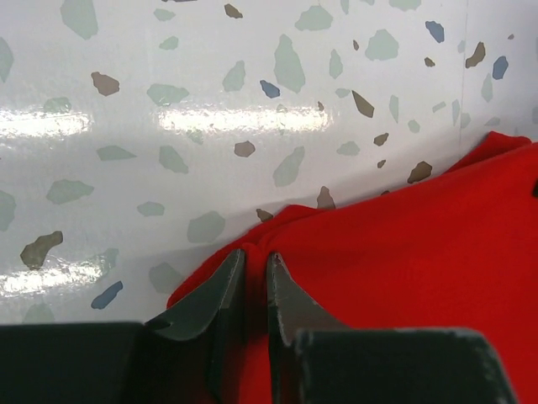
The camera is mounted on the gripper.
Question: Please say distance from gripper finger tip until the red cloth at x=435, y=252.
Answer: 10.6 centimeters.

